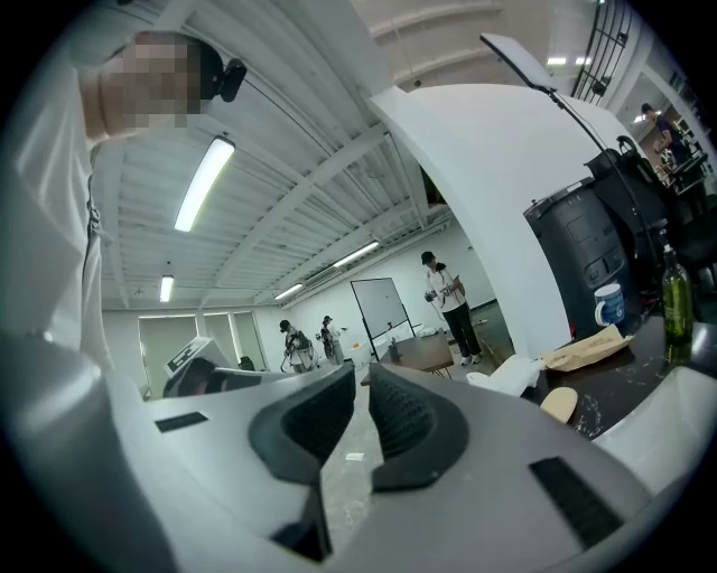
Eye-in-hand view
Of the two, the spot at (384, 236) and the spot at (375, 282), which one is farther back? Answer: spot at (384, 236)
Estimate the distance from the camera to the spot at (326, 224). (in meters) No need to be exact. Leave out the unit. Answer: 3.2
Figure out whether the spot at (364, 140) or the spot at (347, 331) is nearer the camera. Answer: spot at (364, 140)
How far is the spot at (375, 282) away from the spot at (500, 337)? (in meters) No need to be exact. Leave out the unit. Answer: 2.2
